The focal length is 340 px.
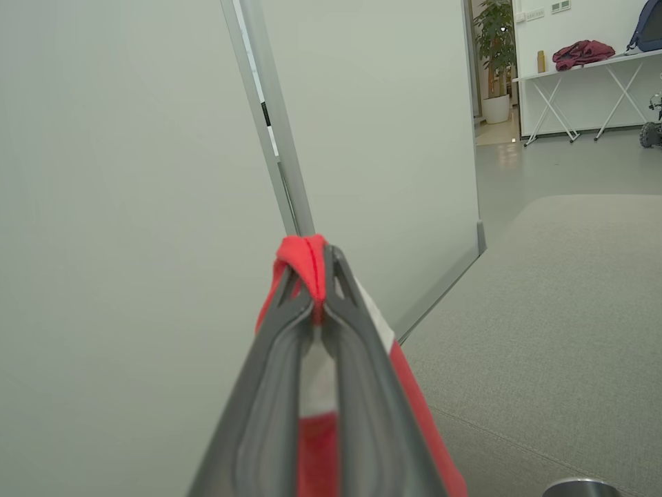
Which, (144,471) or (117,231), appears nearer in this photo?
(117,231)

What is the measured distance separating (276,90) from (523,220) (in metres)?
0.860

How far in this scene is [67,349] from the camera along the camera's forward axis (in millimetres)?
467

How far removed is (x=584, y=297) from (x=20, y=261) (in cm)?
96.7

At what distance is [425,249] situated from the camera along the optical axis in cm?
121.3

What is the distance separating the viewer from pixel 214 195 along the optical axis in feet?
2.023

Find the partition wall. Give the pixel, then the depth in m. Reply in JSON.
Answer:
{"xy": [38, 208], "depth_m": 0.418}

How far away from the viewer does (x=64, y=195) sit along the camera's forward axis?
439mm

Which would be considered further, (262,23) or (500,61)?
(500,61)

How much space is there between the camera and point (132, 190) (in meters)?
0.508

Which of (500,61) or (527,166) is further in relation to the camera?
(500,61)

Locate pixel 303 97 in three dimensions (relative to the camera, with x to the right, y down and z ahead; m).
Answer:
(-0.061, -0.344, 0.751)

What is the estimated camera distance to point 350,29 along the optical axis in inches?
32.63

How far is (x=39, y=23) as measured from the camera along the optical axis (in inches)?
15.19

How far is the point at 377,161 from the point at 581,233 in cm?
58.5

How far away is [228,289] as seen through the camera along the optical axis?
0.666 m

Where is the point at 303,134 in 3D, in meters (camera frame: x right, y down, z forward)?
(-0.064, -0.264, 0.764)

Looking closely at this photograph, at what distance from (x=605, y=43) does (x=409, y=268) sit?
136.20 inches
